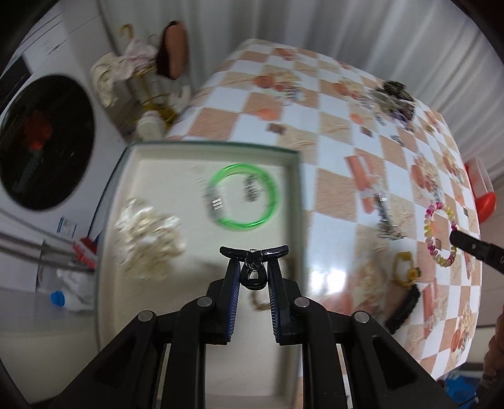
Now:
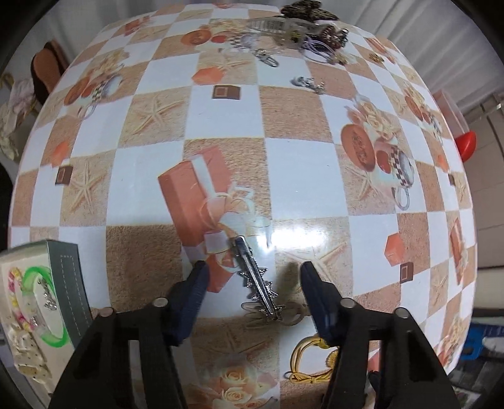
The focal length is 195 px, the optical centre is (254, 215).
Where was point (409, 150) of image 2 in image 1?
[441, 186]
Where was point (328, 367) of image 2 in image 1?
[407, 280]
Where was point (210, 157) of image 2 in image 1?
[365, 158]
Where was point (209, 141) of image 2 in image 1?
[363, 151]
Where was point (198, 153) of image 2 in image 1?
[360, 154]
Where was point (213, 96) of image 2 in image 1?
[361, 131]
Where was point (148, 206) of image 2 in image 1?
[341, 167]
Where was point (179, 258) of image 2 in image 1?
[354, 194]
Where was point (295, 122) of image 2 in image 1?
[394, 156]
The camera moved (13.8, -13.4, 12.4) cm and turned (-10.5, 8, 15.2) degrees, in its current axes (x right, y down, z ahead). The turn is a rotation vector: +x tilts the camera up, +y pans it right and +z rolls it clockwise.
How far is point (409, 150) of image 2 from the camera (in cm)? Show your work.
Same point in image 1: (441, 186)
Lens distortion: too large to triangulate
Depth ≈ 17.6 cm
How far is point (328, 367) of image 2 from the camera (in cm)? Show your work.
Same point in image 1: (407, 280)
Lens distortion: too large to triangulate
Depth ≈ 12.0 cm
